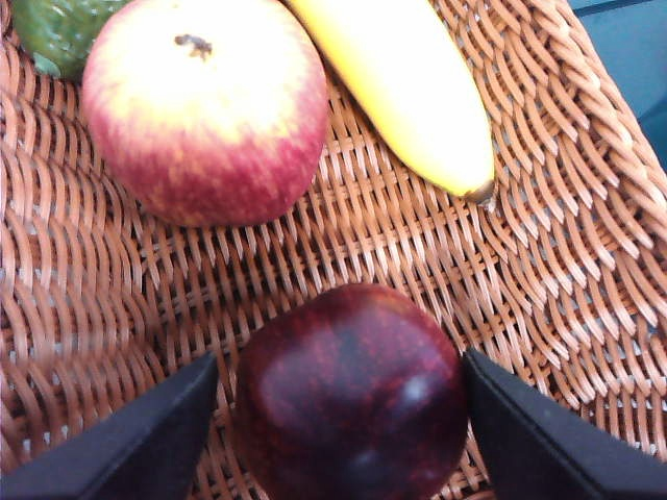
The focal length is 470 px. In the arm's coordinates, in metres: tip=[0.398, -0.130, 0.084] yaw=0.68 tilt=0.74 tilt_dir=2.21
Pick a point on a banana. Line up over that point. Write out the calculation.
Banana: pixel (401, 88)
Where the gripper would land: (345, 364)
Gap right in the image: about 0.020 m
Gap up in the image: about 0.092 m
Image right, in the arm's axes = (cos(yaw), sin(yaw)) = (cos(0.68), sin(0.68)) = (0.778, 0.629)
Image up, in the arm's axes = (-sin(yaw), cos(yaw)) = (-0.629, 0.778)
Move = gap right * image right + gap up * image up = 0.020 * (0.778, 0.629) + 0.092 * (-0.629, 0.778) = (-0.042, 0.084) m
New position = tip + move = (0.398, -0.130) + (-0.042, 0.084) = (0.356, -0.046) m
Distance to move = sqrt((-0.042)^2 + 0.084^2) = 0.094 m
Already lined up (within 0.02 m)? 0.094 >= 0.02, so no
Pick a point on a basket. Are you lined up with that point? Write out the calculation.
Basket: pixel (542, 271)
Where the gripper would land: (345, 364)
Gap right in the image: about 0.071 m
Gap up in the image: about 0.037 m
Image right, in the arm's axes = (cos(yaw), sin(yaw)) = (cos(0.68), sin(0.68)) = (0.778, 0.629)
Image up, in the arm's axes = (-sin(yaw), cos(yaw)) = (-0.629, 0.778)
Move = gap right * image right + gap up * image up = 0.071 * (0.778, 0.629) + 0.037 * (-0.629, 0.778) = (0.032, 0.073) m
New position = tip + move = (0.398, -0.130) + (0.032, 0.073) = (0.430, -0.057) m
Distance to move = sqrt(0.032^2 + 0.073^2) = 0.080 m
Lined up (within 0.02 m)? 0.080 >= 0.02, so no
